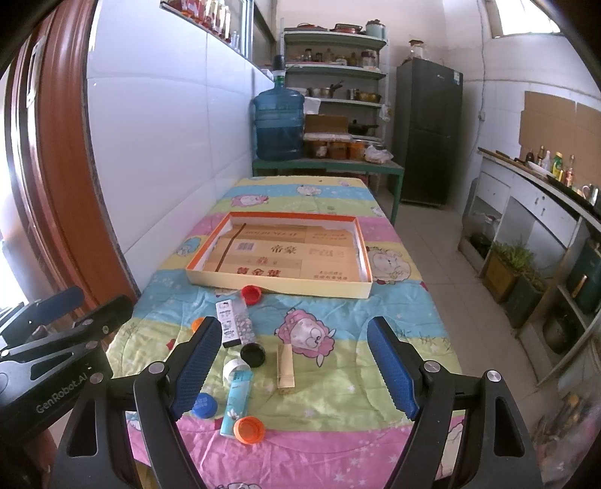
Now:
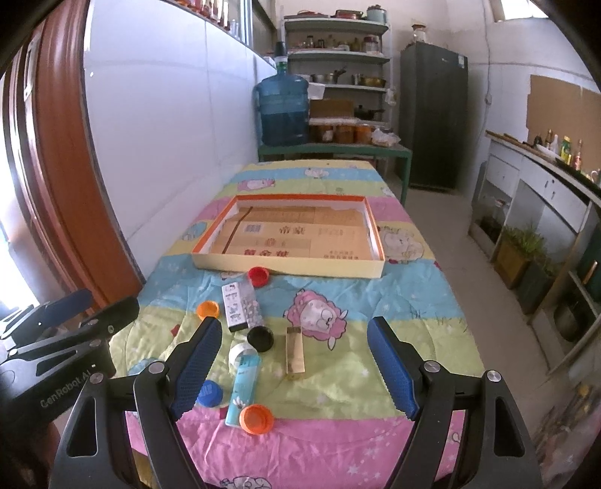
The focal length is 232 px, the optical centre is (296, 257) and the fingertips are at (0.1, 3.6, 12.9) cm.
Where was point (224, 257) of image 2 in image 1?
[218, 275]
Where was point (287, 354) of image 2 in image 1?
[278, 370]
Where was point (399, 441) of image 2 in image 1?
[383, 451]
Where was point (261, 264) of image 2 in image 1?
[254, 283]
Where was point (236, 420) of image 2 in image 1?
[230, 430]
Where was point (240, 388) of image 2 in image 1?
[234, 401]
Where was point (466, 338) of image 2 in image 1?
[449, 356]
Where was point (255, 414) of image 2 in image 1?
[248, 425]
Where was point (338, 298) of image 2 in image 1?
[327, 317]
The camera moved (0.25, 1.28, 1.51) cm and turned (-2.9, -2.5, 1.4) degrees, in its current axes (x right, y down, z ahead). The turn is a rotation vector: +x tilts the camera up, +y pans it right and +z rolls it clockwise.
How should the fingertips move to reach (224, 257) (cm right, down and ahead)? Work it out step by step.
In image 1: (218, 275)
Lens distortion: small
Corrected for the turn = (218, 275) rotated by (2.9, 2.5, -1.4) degrees = (230, 265)
Disparity in y = 265 − 257 = 8 px, too small to triangulate
Depth by eye ≈ 33.9 cm
Right of the camera ≈ -10.8 cm
Down from the camera ≈ 0.0 cm
Offset = (right, down, depth) − fingertips = (-10.8, 0.0, 33.9) − (0.1, 3.6, 12.9) = (-10.9, -3.6, 21.0) cm
If I closed now, would that point be between the fingertips? no
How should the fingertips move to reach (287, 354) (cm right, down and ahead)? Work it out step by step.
In image 1: (278, 370)
Lens distortion: small
Corrected for the turn = (278, 370) rotated by (2.9, 2.5, -1.4) degrees = (291, 356)
Disparity in x = 291 − 287 = 4 px, too small to triangulate
Depth by eye ≈ 22.4 cm
Right of the camera ≈ -0.9 cm
Down from the camera ≈ 10.0 cm
Offset = (right, down, depth) − fingertips = (-0.9, 10.0, 22.4) − (0.1, 3.6, 12.9) = (-1.0, 6.4, 9.5) cm
If I closed now, would that point be between the fingertips? no
